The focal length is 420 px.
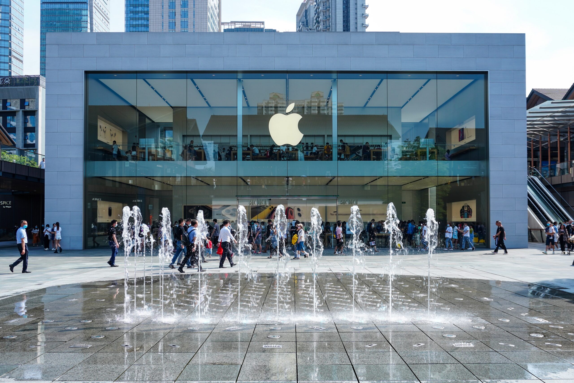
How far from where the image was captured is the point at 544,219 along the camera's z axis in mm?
28156

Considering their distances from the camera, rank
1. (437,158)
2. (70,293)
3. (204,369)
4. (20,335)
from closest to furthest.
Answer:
(204,369), (20,335), (70,293), (437,158)

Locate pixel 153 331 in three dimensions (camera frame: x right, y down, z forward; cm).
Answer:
(-201, 212, 639)

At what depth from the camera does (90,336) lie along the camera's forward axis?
20.1 ft

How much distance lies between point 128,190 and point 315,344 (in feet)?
64.9

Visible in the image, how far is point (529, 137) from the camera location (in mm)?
40250

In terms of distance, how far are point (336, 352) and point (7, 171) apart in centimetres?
2498

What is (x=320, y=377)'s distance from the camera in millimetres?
4574

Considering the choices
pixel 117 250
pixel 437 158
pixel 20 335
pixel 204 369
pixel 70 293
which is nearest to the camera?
pixel 204 369

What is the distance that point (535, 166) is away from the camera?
1730 inches

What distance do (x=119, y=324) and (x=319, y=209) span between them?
1726 cm

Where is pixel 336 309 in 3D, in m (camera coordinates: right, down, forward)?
(0.93, 2.21, 7.93)

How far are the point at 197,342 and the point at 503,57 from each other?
23.5 m

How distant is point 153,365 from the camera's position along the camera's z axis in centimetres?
493

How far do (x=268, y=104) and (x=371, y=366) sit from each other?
20219mm

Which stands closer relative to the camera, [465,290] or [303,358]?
[303,358]

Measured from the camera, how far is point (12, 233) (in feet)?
118

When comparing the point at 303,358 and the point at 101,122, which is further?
the point at 101,122

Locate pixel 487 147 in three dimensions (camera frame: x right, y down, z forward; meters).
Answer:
(10.79, -2.37, 22.80)

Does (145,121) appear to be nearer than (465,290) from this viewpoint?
No

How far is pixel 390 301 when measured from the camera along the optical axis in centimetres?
858

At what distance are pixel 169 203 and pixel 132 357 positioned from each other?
18.5m

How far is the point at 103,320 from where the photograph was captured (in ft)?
23.2
